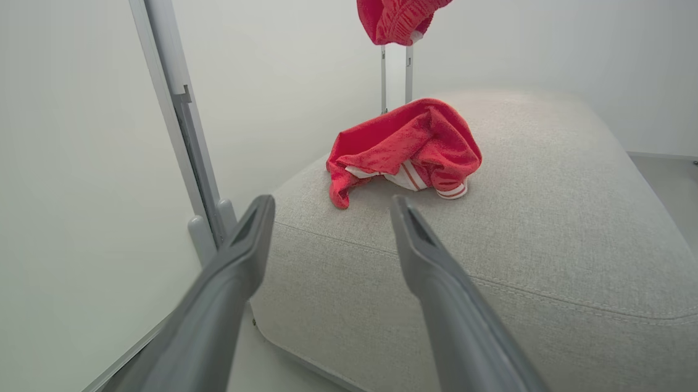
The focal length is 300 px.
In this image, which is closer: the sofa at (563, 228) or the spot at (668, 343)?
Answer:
spot at (668, 343)
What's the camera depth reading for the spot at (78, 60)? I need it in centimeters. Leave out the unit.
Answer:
40.1
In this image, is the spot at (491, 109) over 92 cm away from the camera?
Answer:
no
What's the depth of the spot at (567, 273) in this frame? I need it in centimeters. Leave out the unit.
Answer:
27.8
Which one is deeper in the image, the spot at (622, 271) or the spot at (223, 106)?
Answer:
spot at (223, 106)
